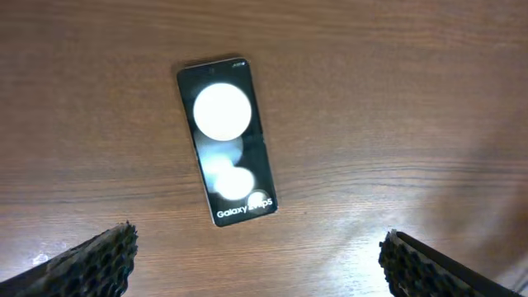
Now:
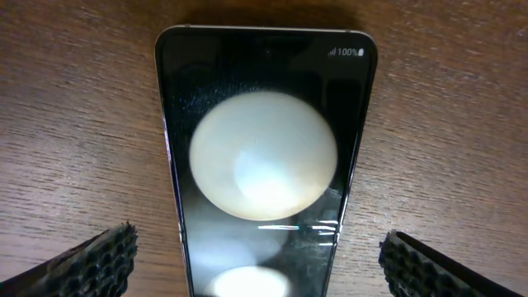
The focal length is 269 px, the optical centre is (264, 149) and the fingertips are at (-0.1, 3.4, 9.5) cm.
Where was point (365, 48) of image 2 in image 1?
[244, 61]
